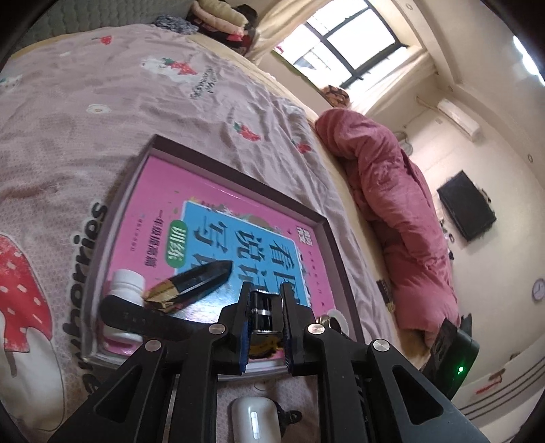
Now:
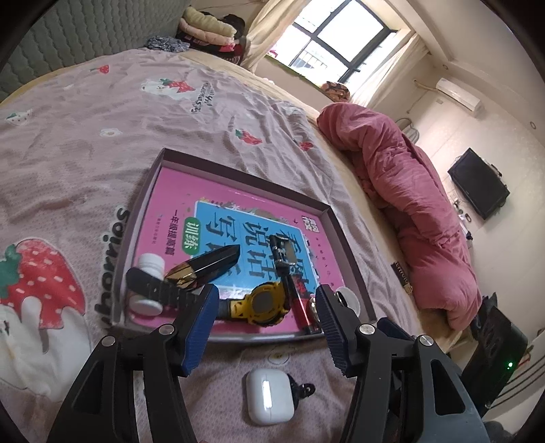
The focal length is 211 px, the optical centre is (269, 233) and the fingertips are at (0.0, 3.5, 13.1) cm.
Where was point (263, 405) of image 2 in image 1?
[250, 434]
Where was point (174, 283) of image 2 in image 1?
[156, 307]
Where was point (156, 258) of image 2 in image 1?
[135, 277]
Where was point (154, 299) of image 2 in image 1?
[133, 331]
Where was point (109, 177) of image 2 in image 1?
[87, 162]
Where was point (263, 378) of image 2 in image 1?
[250, 406]
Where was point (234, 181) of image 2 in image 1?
[227, 180]
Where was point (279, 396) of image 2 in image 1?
[266, 424]
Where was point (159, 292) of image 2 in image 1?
[138, 322]
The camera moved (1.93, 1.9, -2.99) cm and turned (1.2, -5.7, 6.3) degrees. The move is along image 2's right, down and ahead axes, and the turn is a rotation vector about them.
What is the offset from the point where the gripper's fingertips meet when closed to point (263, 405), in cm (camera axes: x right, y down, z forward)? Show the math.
In image 1: (250, 434)
Lens distortion: too large to triangulate
Depth by eye ≈ 13.6 cm
Right of the camera ≈ -0.5 cm
Down from the camera ≈ 14.7 cm
From the fingertips = (right, down, depth) - fingertips = (-0.5, 14.7, 13.6) - (0.0, 3.5, 13.1) = (-0.5, 11.2, 0.5) cm
Would closing now pinch that exact spot? no
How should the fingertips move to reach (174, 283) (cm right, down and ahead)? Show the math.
In image 1: (156, 307)
Lens distortion: too large to triangulate
Depth by eye ≈ 15.7 cm
Right of the camera ≈ -7.7 cm
Down from the camera ≈ 4.0 cm
From the fingertips = (right, down, depth) - fingertips = (-7.7, 4.0, 15.7) - (0.0, 3.5, 13.1) = (-7.7, 0.5, 2.6) cm
Would closing now pinch that exact spot? no
